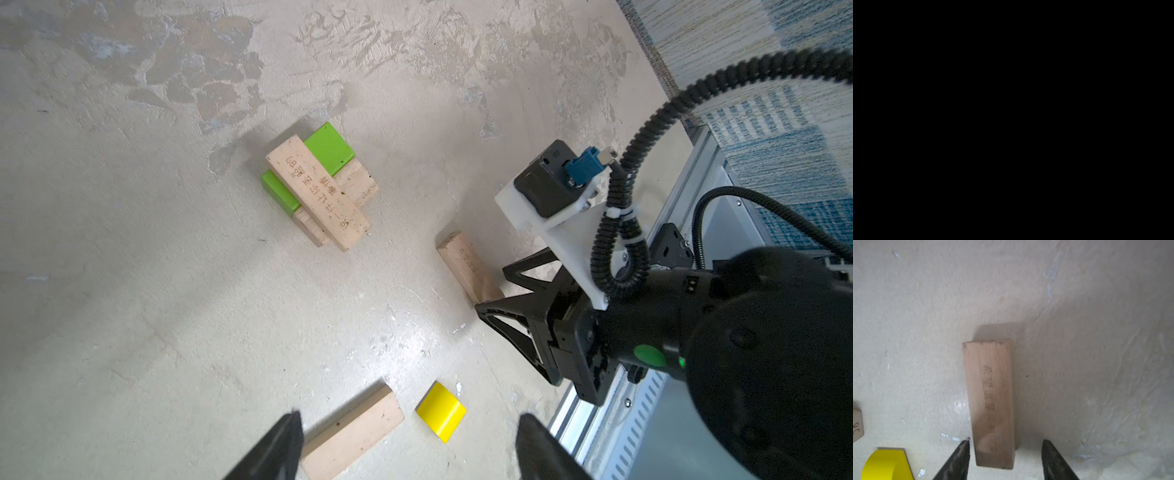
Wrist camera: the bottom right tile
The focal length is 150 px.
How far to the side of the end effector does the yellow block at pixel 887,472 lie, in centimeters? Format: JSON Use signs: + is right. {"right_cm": -9.1}
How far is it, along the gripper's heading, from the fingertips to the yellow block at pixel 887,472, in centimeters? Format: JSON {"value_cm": 0.6}
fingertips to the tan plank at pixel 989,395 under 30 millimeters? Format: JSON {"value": false}
